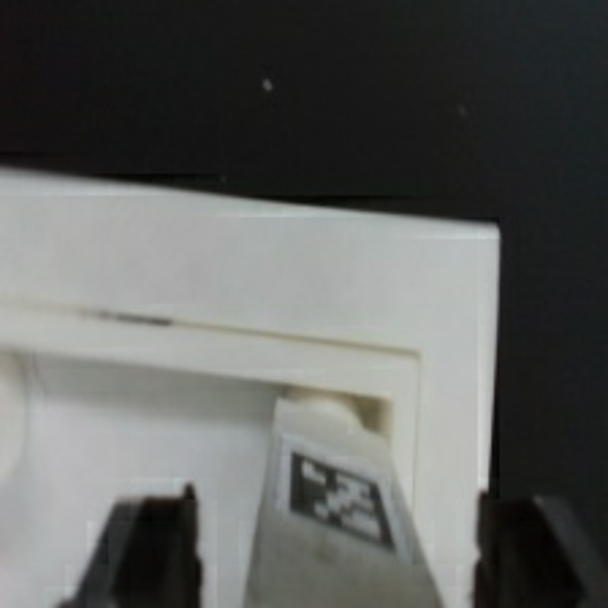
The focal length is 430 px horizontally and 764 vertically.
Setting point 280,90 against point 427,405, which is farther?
point 280,90

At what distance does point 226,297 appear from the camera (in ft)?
0.38

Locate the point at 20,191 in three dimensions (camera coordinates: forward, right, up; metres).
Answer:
(0.113, -0.076, 0.016)

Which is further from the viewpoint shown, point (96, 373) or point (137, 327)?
point (96, 373)

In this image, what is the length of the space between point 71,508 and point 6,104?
0.08 m

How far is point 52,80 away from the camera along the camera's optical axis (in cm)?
14.0

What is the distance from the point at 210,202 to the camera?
0.376 ft

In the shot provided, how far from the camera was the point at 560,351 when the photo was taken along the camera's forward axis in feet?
0.48

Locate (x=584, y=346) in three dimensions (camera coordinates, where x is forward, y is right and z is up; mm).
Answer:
(147, 95, -9)

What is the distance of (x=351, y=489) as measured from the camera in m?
0.08

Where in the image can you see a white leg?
(329,489)

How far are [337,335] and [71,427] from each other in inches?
3.63

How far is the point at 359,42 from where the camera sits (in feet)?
0.46

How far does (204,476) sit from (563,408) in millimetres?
123

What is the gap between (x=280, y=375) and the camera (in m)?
0.12

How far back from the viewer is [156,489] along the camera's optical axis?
14.5cm

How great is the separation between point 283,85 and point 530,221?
87 mm
